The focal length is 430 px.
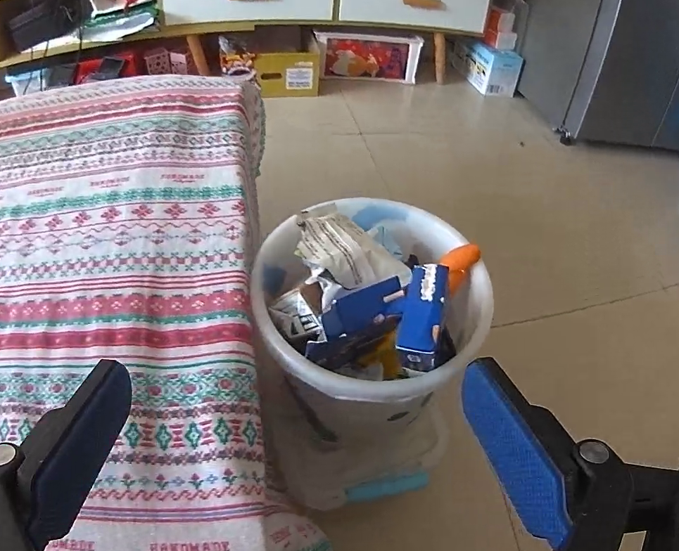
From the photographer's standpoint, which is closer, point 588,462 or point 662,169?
point 588,462

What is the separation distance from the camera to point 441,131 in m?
1.097

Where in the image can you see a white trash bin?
[471,312]

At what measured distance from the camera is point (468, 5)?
1.075 m

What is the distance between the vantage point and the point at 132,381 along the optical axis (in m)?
0.235

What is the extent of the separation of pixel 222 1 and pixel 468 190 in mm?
797

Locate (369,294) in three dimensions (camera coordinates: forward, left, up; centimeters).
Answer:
(27.3, -1.9, -1.2)

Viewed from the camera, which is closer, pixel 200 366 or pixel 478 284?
pixel 200 366

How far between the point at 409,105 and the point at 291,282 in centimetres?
97.8

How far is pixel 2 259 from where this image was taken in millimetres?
279

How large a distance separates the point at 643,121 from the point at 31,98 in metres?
1.589

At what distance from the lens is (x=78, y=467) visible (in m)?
0.072

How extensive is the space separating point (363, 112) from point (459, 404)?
82.7 centimetres

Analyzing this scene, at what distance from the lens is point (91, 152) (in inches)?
15.02

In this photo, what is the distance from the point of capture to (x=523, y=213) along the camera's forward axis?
907mm

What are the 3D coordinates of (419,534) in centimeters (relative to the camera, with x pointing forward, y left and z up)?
(47.1, -10.7, -32.7)

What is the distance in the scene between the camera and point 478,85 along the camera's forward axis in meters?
1.318

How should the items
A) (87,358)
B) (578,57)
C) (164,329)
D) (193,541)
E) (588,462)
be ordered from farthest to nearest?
(578,57)
(164,329)
(87,358)
(193,541)
(588,462)
